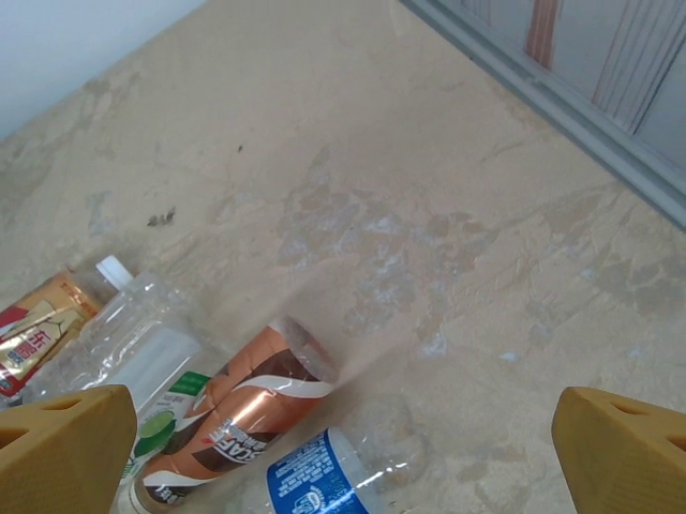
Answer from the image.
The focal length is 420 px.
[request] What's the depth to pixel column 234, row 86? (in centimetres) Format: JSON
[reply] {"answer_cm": 44.8}
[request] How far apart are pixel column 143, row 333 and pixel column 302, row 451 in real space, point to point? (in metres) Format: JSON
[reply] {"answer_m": 0.136}
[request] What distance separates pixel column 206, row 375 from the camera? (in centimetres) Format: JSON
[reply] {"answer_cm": 27.5}
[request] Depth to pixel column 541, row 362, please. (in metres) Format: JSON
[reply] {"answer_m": 0.263}
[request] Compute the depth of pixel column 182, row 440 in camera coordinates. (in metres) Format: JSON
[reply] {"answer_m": 0.258}
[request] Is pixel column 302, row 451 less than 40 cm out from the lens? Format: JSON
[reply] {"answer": true}
